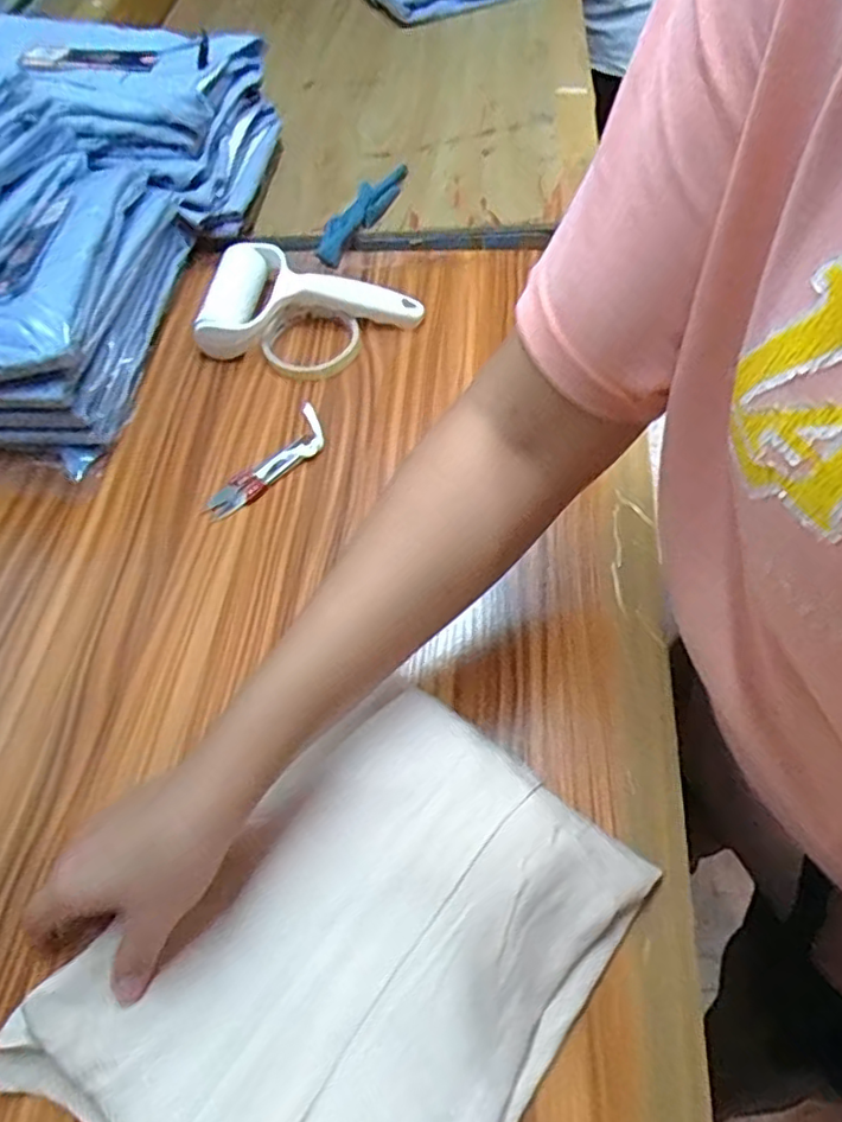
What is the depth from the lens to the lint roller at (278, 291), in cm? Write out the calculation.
Opposite edges: (195, 342), (422, 304)
Physical size parallel to the image plane ~ 20.6 cm
Apparent size = sqrt((422 - 195)**2 + (342 - 304)**2) = 230 px
Focal length ~ 690 px
Depth = focal length * physical size / apparent size = 690 * 20.6 / 230 = 61.8 cm
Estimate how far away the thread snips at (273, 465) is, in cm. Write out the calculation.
Opposite edges: (316, 412), (212, 519)
Physical size parallel to the image plane ~ 11.6 cm
Apparent size = sqrt((316 - 212)**2 + (519 - 412)**2) = 149 px
Depth = focal length * physical size / apparent size = 690 * 11.6 / 149 = 53.7 cm
